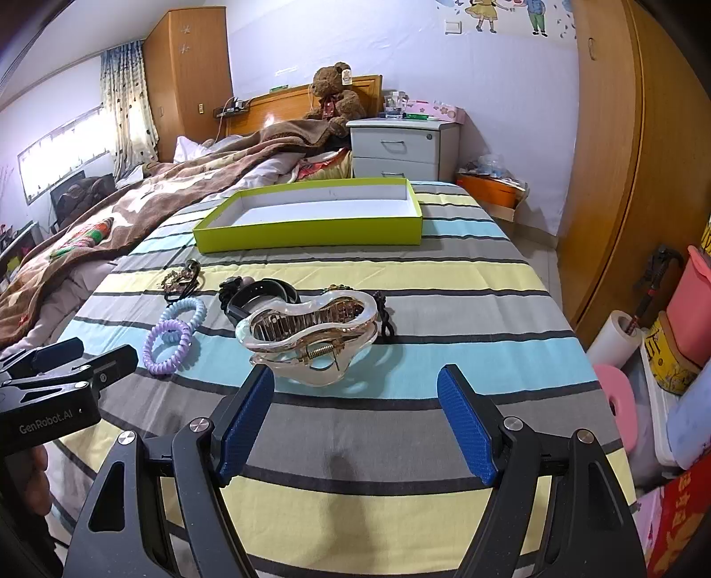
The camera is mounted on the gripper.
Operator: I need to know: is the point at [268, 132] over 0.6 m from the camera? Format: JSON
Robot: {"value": true}
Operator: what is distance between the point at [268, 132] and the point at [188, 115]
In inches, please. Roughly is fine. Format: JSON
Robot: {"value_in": 46}
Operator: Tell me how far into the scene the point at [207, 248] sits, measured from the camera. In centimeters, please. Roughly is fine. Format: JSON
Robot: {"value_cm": 31}
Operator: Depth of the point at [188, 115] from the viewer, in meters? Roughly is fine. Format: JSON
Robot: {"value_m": 1.57}
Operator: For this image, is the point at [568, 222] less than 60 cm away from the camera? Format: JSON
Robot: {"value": false}
